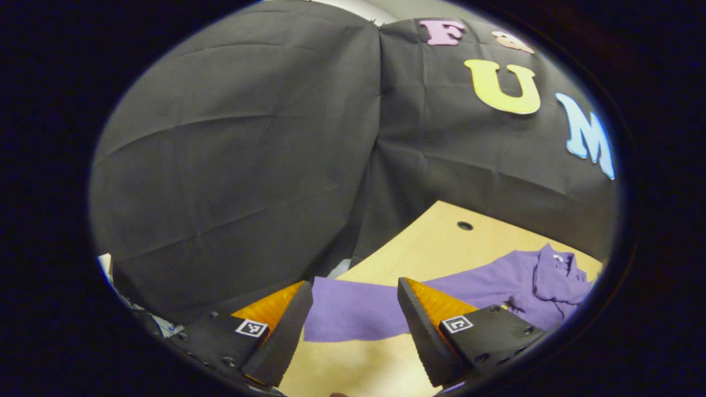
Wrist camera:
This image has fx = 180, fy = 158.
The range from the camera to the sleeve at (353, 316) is 19.5cm.
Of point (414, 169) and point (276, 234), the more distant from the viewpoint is point (414, 169).
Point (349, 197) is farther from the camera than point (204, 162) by 52.6cm.
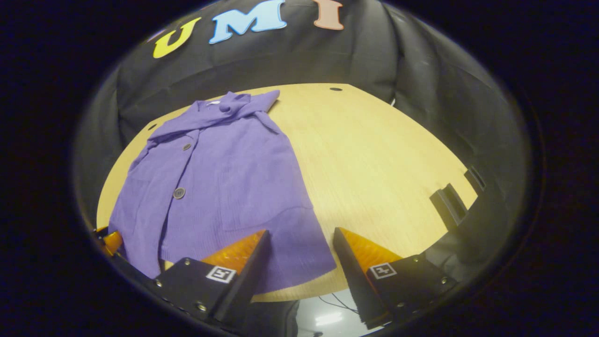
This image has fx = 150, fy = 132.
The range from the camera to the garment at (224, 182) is 17.3cm.
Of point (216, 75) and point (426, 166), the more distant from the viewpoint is point (216, 75).
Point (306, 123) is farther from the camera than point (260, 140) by 6.0cm.
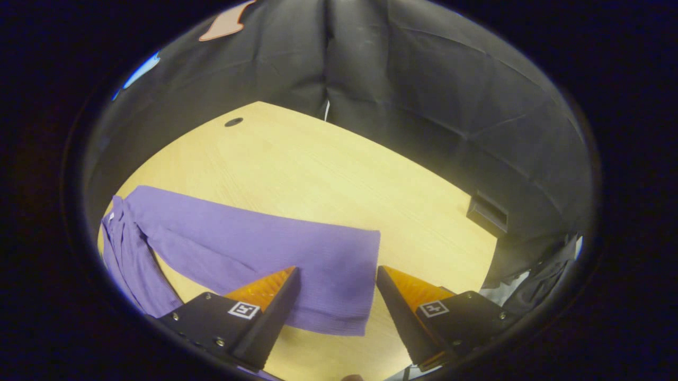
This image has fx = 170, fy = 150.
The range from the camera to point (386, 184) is 22.7cm.
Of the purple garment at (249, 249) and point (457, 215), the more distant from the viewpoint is point (457, 215).
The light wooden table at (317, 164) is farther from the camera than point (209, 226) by 7.9cm.
